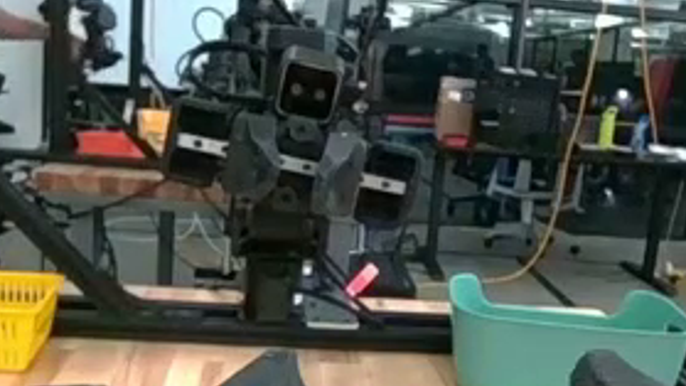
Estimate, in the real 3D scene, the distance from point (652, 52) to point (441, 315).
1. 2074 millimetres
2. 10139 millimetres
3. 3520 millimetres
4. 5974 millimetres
3
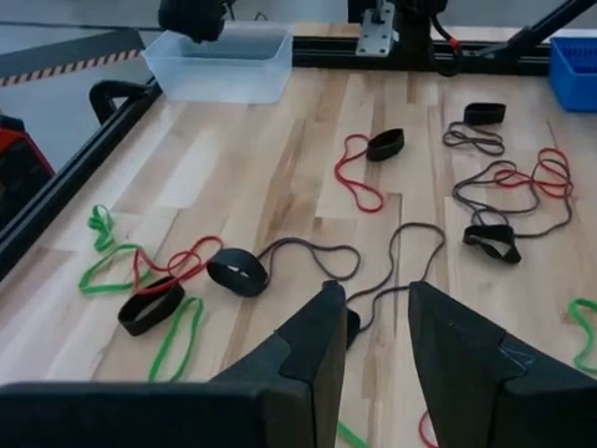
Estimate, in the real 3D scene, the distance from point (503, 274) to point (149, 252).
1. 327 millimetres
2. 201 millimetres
1
